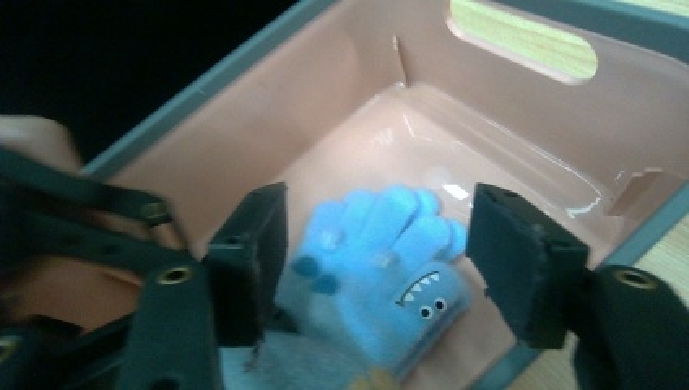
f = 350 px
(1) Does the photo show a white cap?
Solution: No.
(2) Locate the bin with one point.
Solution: (407, 49)
